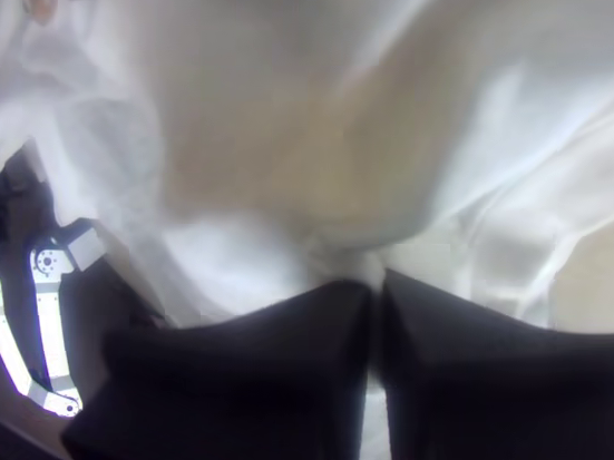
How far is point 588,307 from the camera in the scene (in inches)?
4.50

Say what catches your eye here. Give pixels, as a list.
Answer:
- t-shirt [291, 146]

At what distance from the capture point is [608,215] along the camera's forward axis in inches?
3.51

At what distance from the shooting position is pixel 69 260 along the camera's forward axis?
52.8 cm

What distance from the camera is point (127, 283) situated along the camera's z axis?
0.59 m

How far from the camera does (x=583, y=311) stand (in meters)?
0.12

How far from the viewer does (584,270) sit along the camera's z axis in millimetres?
107

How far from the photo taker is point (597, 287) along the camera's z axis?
0.356 feet
